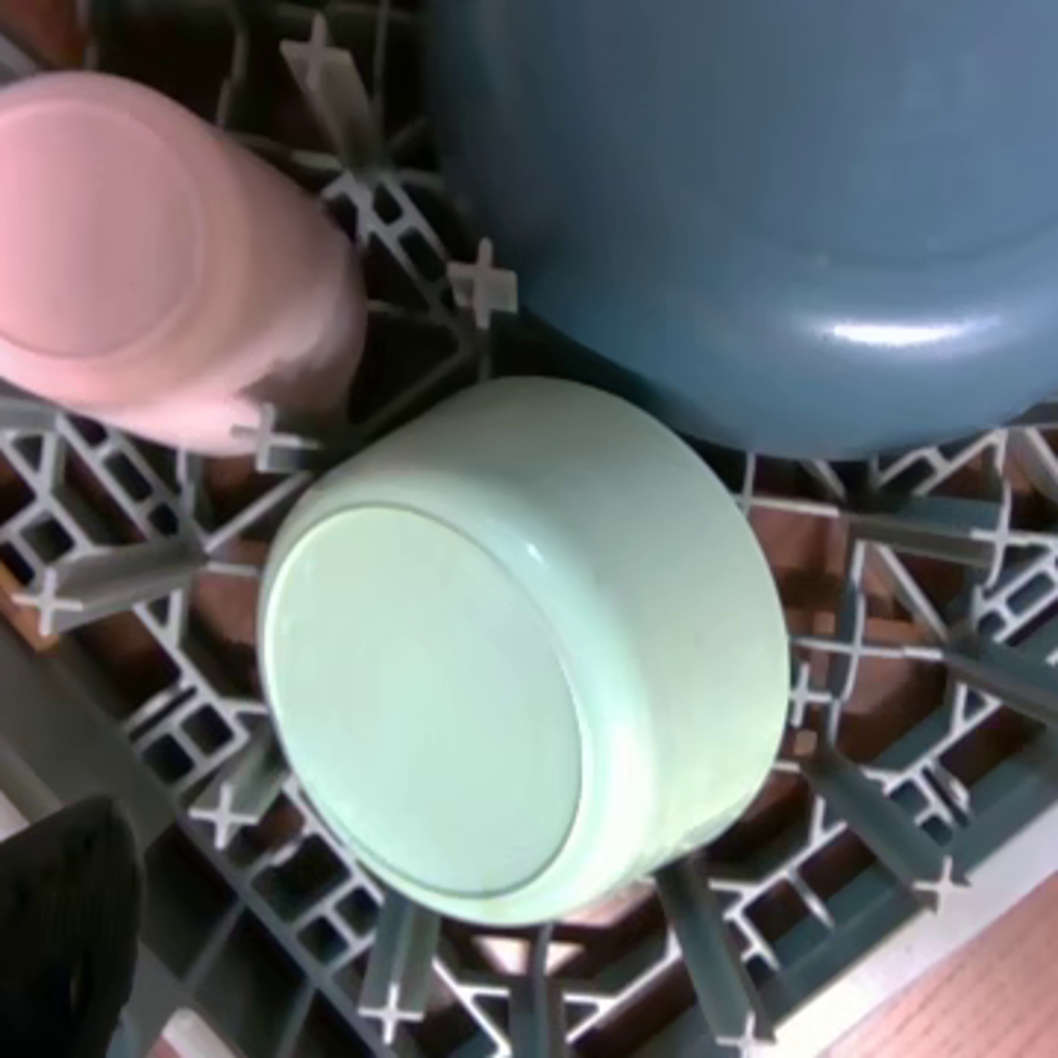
**Tell me the width of the mint-green bowl in the real world. Use inches.**
4 inches

**what's the real distance the dark-blue dish at (894,177) to the pink cup at (133,248)
Use inches.**
6 inches

